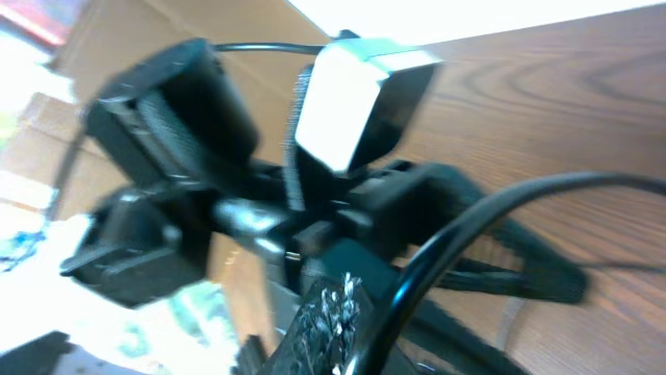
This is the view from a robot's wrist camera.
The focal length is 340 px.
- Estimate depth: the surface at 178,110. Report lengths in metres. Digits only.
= 0.154
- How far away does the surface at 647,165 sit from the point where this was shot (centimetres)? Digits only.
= 33.0
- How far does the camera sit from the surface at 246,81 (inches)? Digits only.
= 37.4
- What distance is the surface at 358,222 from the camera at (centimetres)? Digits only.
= 13.9
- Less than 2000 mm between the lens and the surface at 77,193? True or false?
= true
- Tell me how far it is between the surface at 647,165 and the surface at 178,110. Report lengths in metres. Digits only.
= 0.422
